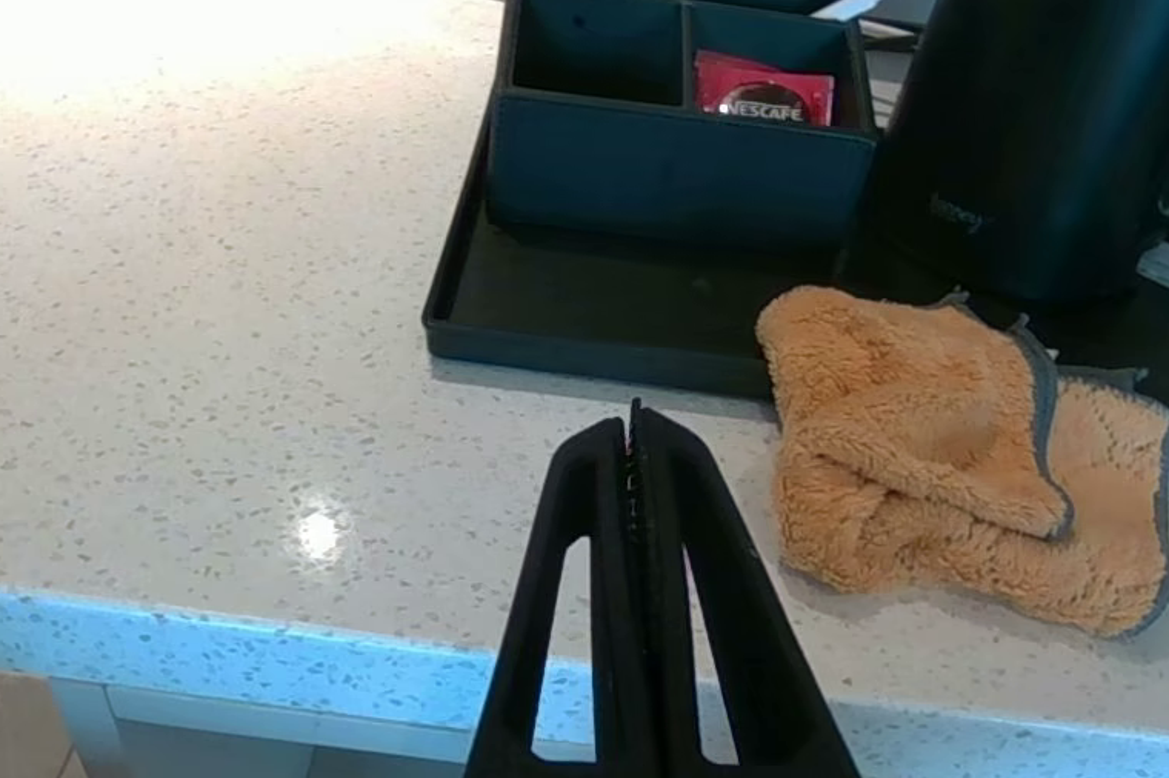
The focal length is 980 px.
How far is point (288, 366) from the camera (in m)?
0.341
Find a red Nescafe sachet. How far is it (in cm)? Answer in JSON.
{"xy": [766, 85], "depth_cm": 44.1}
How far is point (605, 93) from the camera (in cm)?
47.0
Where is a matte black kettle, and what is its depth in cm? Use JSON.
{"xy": [1102, 26], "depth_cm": 35.5}
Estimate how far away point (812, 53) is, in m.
0.451
